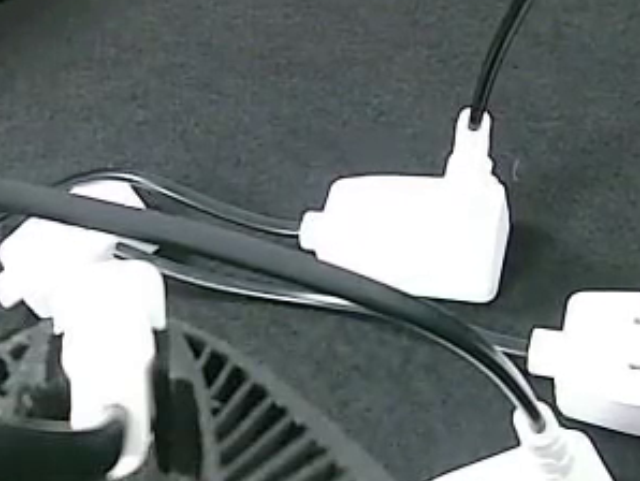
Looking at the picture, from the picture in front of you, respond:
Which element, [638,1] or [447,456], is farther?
[638,1]

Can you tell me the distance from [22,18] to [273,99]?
14.3cm

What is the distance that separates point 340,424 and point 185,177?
4.35 inches

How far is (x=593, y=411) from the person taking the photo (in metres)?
0.23

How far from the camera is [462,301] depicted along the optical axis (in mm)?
265

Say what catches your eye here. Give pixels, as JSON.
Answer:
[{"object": "small white plug", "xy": [82, 288]}]

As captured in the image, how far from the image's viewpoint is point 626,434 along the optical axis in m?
0.24

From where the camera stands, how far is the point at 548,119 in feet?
0.97

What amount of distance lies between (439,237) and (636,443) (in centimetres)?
6.6

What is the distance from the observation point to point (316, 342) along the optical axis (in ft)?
0.91

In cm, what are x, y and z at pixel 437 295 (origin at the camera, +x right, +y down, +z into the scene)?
(3.1, 1.5, 26.6)

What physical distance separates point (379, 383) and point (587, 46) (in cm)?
12.4

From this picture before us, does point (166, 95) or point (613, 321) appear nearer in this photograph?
point (613, 321)

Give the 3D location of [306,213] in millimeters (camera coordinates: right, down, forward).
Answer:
(-4, -8, 304)

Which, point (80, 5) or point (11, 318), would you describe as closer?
point (11, 318)

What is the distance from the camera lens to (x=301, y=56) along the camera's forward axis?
13.56 inches

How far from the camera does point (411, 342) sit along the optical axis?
0.878 feet

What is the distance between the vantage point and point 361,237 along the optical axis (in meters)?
0.27
